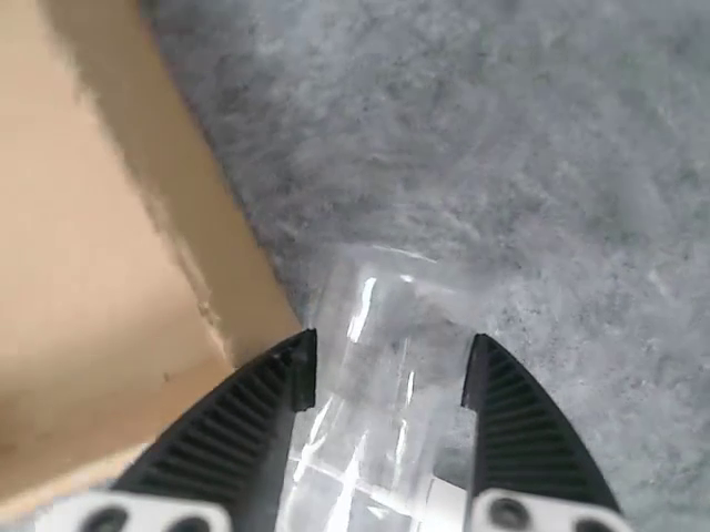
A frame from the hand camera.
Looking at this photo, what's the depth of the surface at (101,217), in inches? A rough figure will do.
~6in
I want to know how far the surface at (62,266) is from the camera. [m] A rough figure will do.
~0.16m
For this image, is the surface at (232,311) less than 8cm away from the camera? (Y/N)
N
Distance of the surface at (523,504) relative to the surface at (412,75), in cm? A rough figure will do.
~10cm
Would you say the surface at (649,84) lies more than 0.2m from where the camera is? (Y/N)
N
